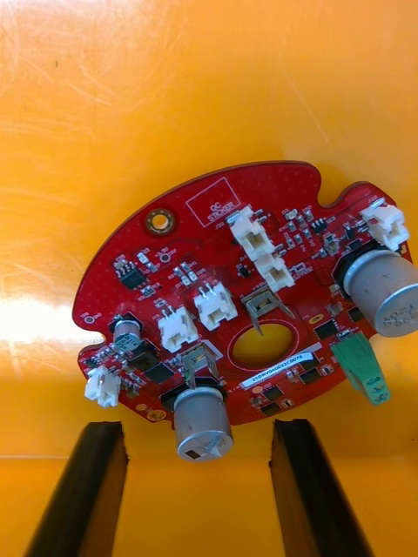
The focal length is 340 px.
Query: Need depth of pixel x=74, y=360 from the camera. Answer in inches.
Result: I'd say 4.2 in.
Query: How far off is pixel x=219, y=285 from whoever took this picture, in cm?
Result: Somewhere near 8.3 cm.
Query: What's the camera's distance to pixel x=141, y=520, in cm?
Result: Roughly 11.7 cm from the viewpoint.
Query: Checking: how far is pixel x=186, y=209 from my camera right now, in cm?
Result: The camera is 7.3 cm from pixel x=186, y=209.
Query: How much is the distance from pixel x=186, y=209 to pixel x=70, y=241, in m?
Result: About 0.035 m, straight-line.
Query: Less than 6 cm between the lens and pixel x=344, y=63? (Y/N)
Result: N
